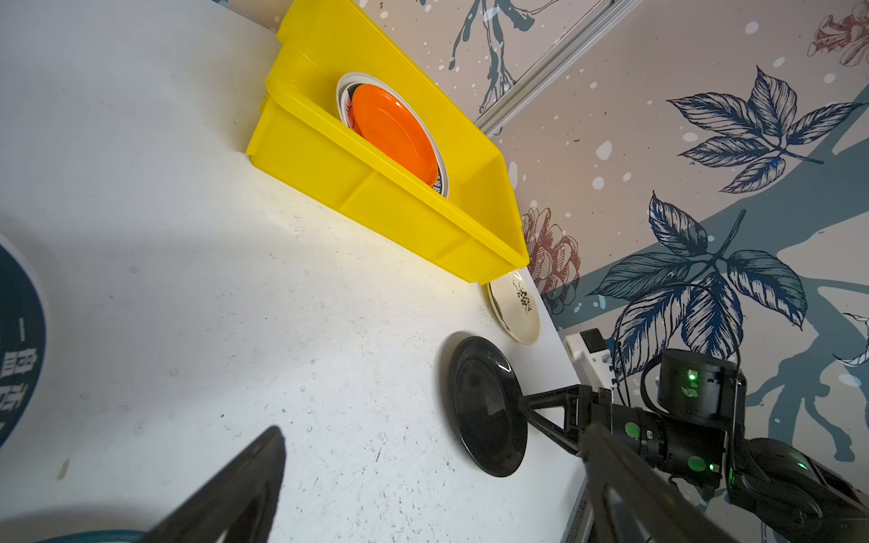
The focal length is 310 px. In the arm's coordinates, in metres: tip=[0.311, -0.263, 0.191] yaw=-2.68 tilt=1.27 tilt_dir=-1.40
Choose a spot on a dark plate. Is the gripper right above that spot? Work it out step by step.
Dark plate: at (484, 391)
Going straight down, the gripper lands at: (236, 491)
Gap right in the image ~ 0.254 m
Gap up in the image ~ 0.114 m
Image right, in the arm's axes = (cos(yaw), sin(yaw)) = (cos(-2.68), sin(-2.68)) = (-0.895, -0.445)
Image up, in the arm's axes = (-sin(yaw), cos(yaw)) = (0.445, -0.895)
Move = gap right * image right + gap up * image up = 0.254 * (-0.895, -0.445) + 0.114 * (0.445, -0.895) = (-0.177, -0.215) m
New position = tip + move = (0.311, -0.263) + (-0.177, -0.215) = (0.134, -0.478) m
Distance to move = sqrt((-0.177)**2 + (-0.215)**2) = 0.278 m
Lined up (within 0.02 m)? 0.278 >= 0.02, so no
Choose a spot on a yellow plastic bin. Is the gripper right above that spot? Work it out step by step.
Yellow plastic bin: at (463, 231)
Going straight down, the gripper lands at: (236, 491)
Gap right in the image ~ 0.139 m
Gap up in the image ~ 0.248 m
Image right, in the arm's axes = (cos(yaw), sin(yaw)) = (cos(-2.68), sin(-2.68)) = (-0.895, -0.445)
Image up, in the arm's axes = (-sin(yaw), cos(yaw)) = (0.445, -0.895)
Move = gap right * image right + gap up * image up = 0.139 * (-0.895, -0.445) + 0.248 * (0.445, -0.895) = (-0.014, -0.284) m
New position = tip + move = (0.311, -0.263) + (-0.014, -0.284) = (0.297, -0.547) m
Distance to move = sqrt((-0.014)**2 + (-0.284)**2) = 0.284 m
Lined up (within 0.02 m)? 0.284 >= 0.02, so no
